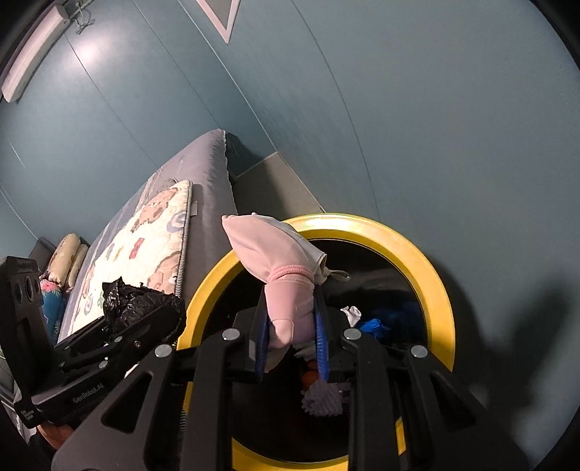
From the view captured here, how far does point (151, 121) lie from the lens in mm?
1260

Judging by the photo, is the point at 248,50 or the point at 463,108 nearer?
the point at 463,108

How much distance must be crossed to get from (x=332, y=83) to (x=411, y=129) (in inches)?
5.10

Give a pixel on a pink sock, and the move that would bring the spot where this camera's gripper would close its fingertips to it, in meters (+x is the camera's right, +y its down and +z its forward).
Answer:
(279, 268), offset (-0.007, -0.019, -0.014)

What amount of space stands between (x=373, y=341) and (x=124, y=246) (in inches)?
31.85

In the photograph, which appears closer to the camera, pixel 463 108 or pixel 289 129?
pixel 463 108

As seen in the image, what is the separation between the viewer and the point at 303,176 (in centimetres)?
110.2

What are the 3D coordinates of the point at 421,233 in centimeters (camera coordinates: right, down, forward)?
(16.0, -0.1, 24.2)

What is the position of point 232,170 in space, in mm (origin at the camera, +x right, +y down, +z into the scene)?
(-481, -526, 1732)

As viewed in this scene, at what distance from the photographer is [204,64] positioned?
1.14m

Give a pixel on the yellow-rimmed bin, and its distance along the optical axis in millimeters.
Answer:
(417, 254), 164 millimeters

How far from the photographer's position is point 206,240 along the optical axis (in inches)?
19.87

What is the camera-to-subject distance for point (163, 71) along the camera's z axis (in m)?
1.05

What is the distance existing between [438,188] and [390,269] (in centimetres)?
8.7

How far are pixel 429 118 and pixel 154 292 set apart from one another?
243 millimetres

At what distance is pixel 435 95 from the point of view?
101mm

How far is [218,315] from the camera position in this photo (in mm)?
249

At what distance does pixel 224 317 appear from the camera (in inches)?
9.98
